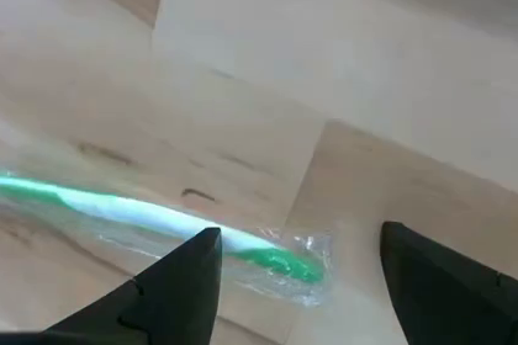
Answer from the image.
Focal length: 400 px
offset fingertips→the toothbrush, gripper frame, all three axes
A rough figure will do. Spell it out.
Left: six centimetres, up: zero centimetres and forward: two centimetres.
